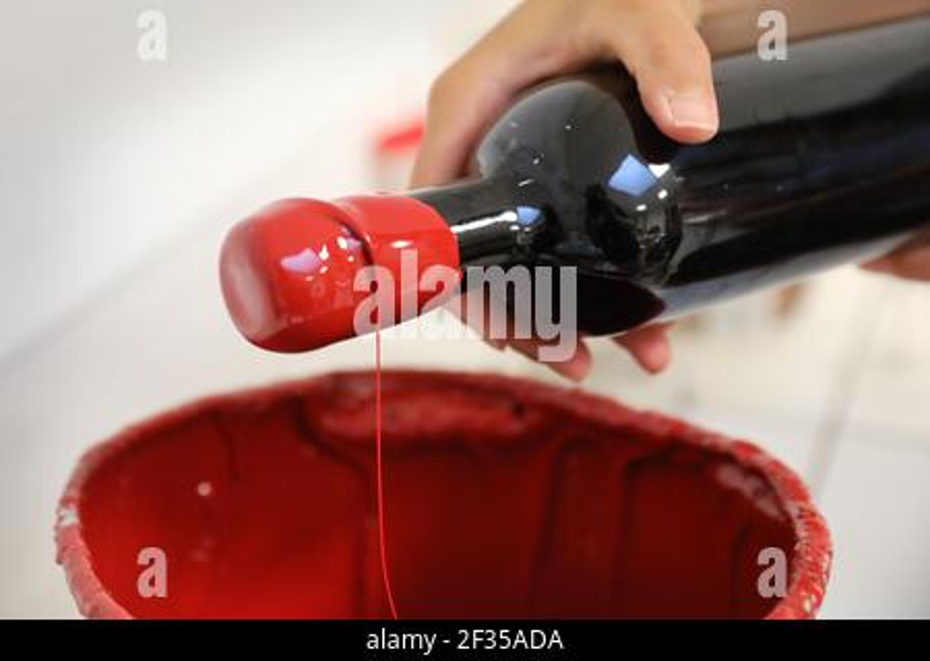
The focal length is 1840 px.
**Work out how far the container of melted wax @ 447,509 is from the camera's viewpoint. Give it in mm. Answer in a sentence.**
Seen from the camera, the container of melted wax @ 447,509 lies at a depth of 659 mm.

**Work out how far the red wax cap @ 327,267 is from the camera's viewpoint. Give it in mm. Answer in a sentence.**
Seen from the camera, the red wax cap @ 327,267 lies at a depth of 473 mm.

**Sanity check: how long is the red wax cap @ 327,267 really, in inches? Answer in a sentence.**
The longest visible dimension of the red wax cap @ 327,267 is 2.4 in.

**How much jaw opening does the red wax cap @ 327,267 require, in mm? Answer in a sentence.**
The width across the red wax cap @ 327,267 works out to 36 mm.

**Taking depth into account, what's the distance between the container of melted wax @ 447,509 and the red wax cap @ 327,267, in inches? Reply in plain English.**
Straight-line distance, the container of melted wax @ 447,509 to the red wax cap @ 327,267: 8.1 in.

